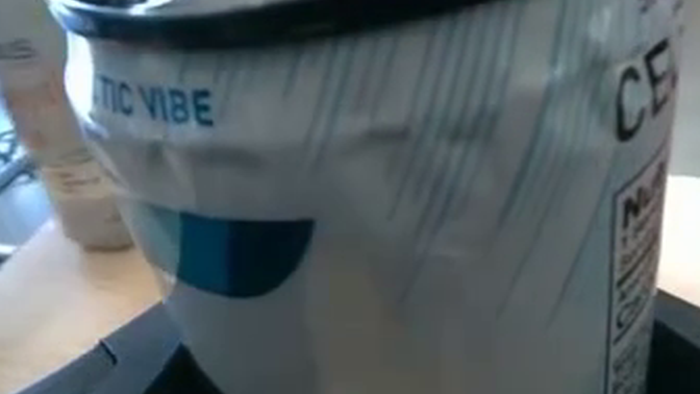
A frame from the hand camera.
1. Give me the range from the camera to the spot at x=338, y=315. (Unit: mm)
approx. 61 millimeters
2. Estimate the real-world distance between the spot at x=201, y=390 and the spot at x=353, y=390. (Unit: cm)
approx. 2.1 centimeters
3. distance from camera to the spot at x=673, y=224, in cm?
approx. 26.4 centimeters
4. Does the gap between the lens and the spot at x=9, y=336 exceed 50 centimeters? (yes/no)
no
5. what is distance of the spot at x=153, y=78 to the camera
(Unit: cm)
approx. 5.4 centimeters
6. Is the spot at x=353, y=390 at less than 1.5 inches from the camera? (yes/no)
no
